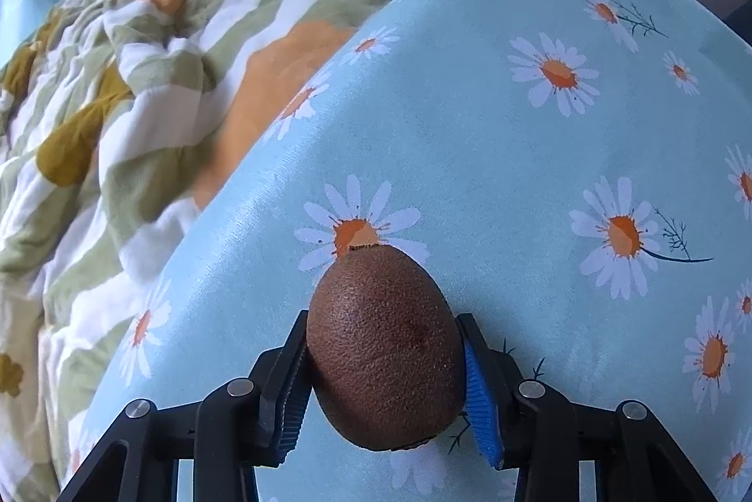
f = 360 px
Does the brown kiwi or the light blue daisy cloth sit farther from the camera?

The light blue daisy cloth.

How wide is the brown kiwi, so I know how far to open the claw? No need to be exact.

Approximately 4 centimetres.

